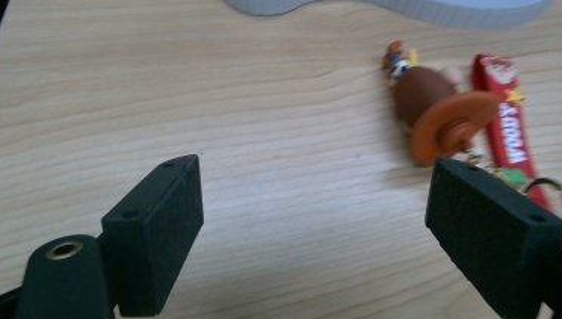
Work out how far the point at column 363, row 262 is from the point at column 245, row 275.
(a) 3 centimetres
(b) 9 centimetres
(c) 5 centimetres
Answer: c
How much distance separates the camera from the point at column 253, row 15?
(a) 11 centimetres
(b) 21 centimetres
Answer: b
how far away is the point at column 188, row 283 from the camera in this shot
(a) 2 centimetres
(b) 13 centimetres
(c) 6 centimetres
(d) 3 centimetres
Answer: b
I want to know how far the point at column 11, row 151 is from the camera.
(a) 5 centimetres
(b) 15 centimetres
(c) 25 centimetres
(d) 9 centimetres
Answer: b
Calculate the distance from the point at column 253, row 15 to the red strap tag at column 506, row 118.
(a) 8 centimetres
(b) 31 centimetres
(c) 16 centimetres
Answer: c
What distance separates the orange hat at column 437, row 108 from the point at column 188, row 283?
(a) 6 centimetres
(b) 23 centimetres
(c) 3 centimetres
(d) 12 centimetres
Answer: d
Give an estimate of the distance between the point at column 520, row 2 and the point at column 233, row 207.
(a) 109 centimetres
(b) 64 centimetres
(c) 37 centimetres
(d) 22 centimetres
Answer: d
